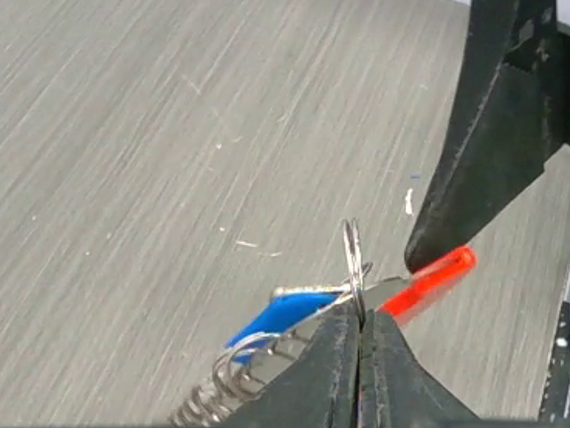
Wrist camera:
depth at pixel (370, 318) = 133 mm
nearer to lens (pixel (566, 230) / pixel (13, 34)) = Pixel (566, 230)
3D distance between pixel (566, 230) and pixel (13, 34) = 557 mm
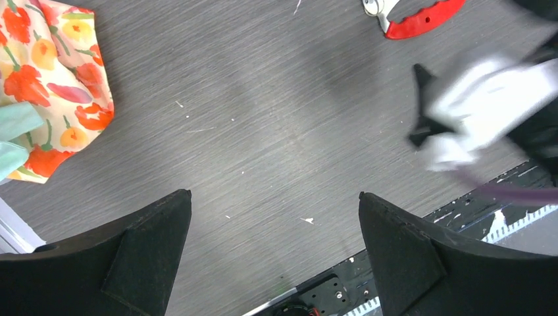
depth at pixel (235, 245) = 419 mm
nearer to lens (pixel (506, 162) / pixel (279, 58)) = Pixel (279, 58)
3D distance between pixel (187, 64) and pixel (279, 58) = 111 mm
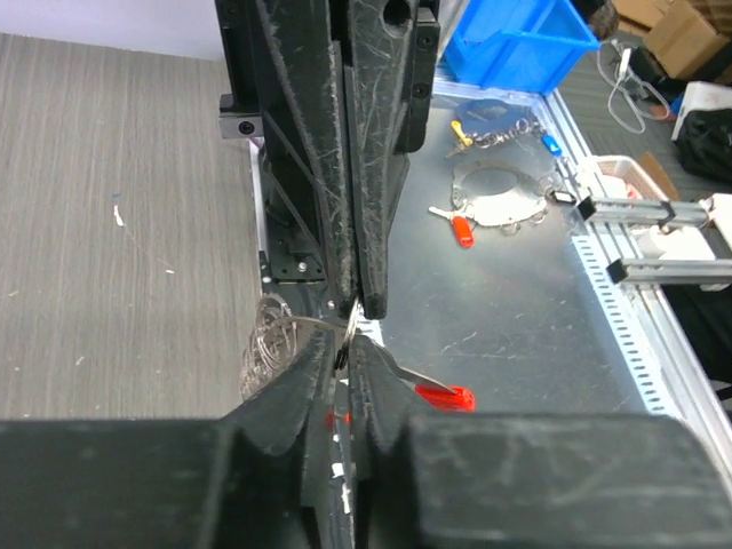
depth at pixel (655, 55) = 2975 mm
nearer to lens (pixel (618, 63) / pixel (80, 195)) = Pixel (80, 195)
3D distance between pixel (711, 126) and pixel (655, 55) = 663 mm
